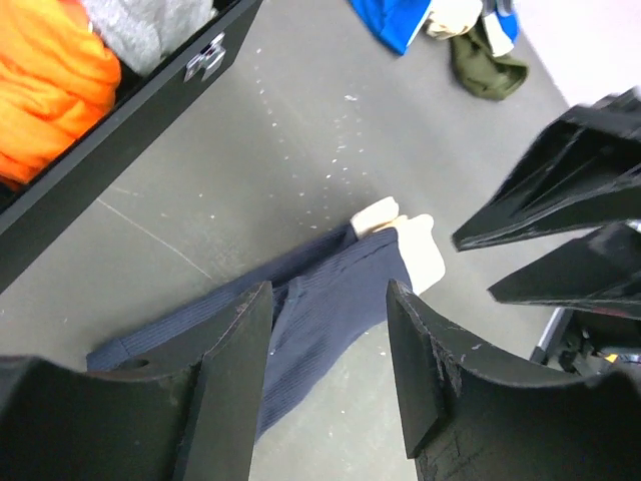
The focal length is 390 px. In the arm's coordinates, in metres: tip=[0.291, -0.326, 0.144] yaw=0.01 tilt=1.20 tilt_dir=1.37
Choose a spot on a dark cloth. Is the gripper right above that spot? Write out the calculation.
Dark cloth: at (491, 77)
Spot straight below the gripper: (237, 317)
Offset right in the image ≈ 0.255 m
Offset up in the image ≈ 0.262 m
Image right, in the arm's axes = (cos(yaw), sin(yaw)) = (cos(0.01), sin(0.01)) = (1.000, 0.010)
Image up, in the arm's axes = (-sin(yaw), cos(yaw)) = (-0.010, 1.000)
Move = offset right · image right + offset up · image up = 0.255 · (1.000, 0.010) + 0.262 · (-0.010, 1.000) = (0.252, 0.265) m
Goal = tip + move = (0.291, -0.326) + (0.252, 0.265) = (0.543, -0.061) m
Distance to move = √(0.252² + 0.265²) = 0.366 m
Lined up (within 0.02 m)? 0.366 ≥ 0.02, so no
